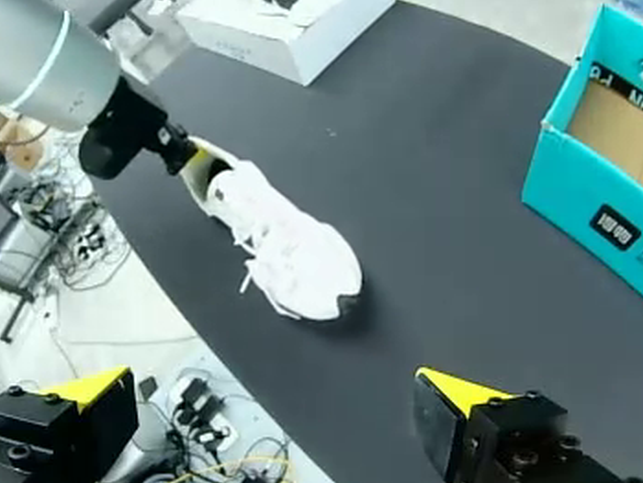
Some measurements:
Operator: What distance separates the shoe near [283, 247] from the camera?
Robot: Around 41.6cm.
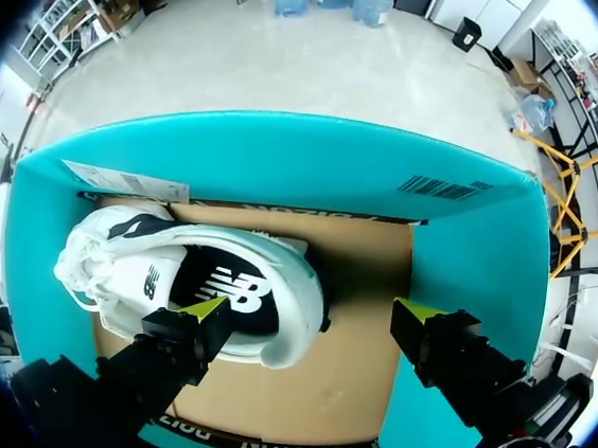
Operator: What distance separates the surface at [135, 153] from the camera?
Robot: Around 8.7cm.
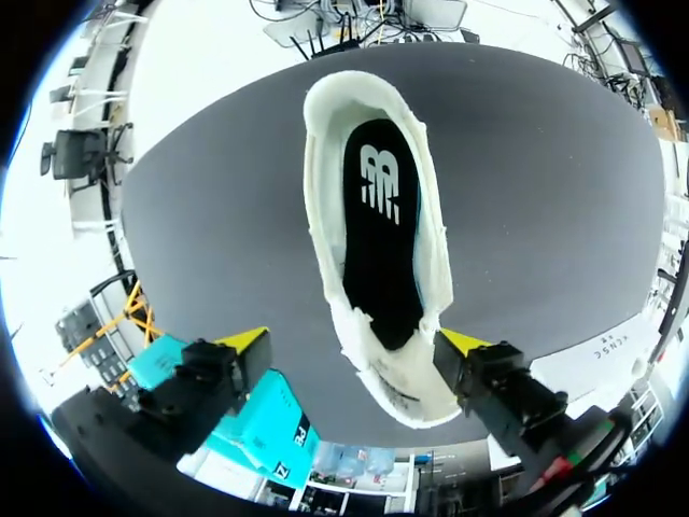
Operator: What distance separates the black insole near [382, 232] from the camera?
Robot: Around 17.2cm.
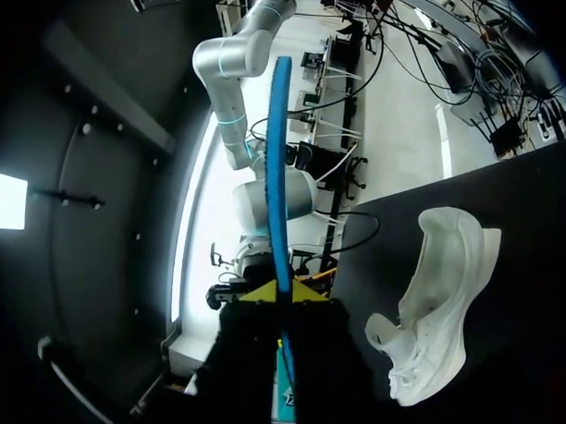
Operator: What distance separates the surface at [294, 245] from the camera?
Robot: Around 332.7cm.
